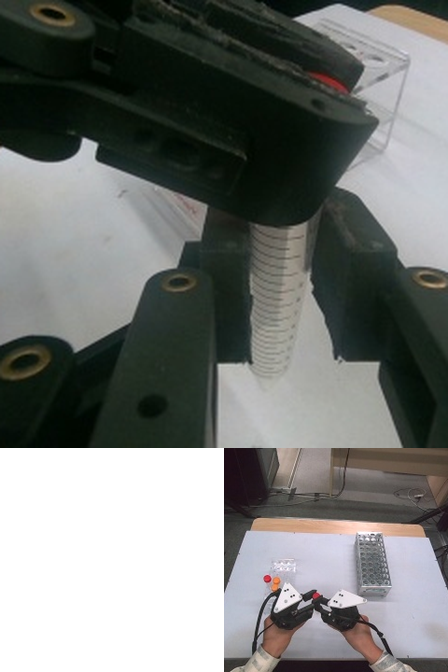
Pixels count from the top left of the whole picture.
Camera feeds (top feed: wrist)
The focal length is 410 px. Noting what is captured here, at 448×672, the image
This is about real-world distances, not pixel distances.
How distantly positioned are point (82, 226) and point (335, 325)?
0.212 meters

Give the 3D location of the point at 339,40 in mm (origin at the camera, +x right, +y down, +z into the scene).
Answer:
(77, -124, 267)

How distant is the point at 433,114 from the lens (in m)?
0.320

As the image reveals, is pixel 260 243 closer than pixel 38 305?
Yes

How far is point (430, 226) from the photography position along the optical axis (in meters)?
0.241

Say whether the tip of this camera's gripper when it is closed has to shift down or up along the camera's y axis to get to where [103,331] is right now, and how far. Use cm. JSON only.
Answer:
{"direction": "down", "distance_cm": 4.7}

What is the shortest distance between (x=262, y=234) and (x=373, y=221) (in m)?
0.025

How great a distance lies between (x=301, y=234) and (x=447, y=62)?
38.2 cm

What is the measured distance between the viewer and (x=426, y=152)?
0.289 meters

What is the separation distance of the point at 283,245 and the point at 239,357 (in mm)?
26

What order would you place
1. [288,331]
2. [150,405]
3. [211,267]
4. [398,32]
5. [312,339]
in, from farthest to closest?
1. [398,32]
2. [312,339]
3. [288,331]
4. [211,267]
5. [150,405]

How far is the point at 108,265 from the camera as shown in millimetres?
241

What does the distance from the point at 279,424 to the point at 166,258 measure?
11.1 centimetres

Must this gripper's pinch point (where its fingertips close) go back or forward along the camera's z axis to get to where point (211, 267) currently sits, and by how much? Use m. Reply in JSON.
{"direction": "back", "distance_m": 0.034}

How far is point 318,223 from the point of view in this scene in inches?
3.64

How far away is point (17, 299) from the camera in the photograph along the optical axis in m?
0.231

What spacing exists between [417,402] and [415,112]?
0.310 m

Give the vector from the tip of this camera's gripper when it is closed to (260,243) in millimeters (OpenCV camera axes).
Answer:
(-8, -4, -19)

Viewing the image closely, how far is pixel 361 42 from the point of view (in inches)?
10.24

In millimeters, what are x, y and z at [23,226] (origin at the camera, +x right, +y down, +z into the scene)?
(-128, 2, 267)

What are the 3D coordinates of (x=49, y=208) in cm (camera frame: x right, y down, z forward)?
(-11.6, -1.1, 27.8)

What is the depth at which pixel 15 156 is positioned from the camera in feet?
1.046

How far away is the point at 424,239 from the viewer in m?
0.235

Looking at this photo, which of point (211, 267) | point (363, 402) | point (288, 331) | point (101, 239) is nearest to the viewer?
point (211, 267)

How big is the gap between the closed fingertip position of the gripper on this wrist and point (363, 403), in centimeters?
10.7

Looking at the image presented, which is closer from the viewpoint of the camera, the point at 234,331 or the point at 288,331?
the point at 234,331

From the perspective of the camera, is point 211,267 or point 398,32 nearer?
point 211,267
